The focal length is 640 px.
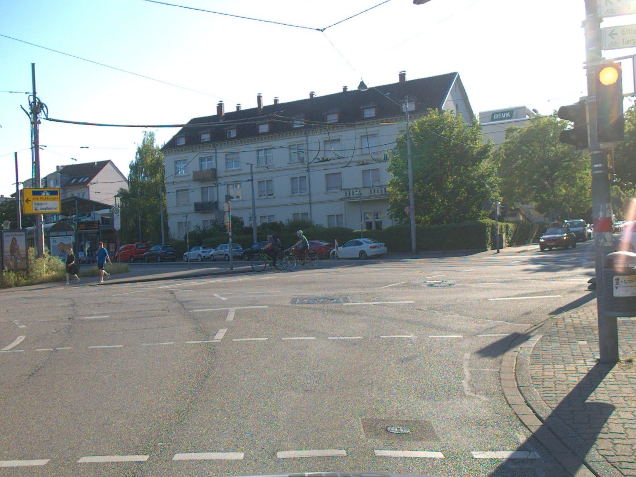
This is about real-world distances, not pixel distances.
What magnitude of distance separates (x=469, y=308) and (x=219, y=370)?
6240 millimetres

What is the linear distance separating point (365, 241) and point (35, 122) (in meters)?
22.5

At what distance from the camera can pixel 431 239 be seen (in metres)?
44.5

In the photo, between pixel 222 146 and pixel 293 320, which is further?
pixel 222 146

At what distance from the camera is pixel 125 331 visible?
1061cm

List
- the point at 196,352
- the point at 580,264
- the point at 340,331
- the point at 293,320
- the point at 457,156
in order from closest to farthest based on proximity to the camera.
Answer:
the point at 196,352, the point at 340,331, the point at 293,320, the point at 580,264, the point at 457,156

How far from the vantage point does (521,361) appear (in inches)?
297

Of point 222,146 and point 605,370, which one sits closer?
point 605,370

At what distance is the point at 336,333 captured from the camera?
9.59m

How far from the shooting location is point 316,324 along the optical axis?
412 inches

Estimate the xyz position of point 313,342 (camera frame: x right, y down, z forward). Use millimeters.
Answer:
(-61, 1362, 8883)

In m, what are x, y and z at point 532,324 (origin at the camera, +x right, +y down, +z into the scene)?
(3.36, 1.28, 10.14)

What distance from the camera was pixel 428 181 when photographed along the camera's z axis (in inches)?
1895

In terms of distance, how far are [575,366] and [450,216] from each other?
148 ft

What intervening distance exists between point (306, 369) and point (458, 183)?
4347cm

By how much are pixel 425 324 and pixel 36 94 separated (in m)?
28.5

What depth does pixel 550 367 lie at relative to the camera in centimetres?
709

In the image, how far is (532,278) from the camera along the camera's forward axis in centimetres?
1788

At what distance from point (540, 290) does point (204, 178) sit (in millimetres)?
66123

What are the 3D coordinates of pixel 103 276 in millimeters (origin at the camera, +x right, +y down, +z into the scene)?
(-10258, 1708, 30442)

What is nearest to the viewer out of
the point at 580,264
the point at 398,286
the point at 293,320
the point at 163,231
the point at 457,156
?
the point at 293,320

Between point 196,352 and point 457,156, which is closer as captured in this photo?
point 196,352

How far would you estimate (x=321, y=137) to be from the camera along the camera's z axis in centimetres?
7098
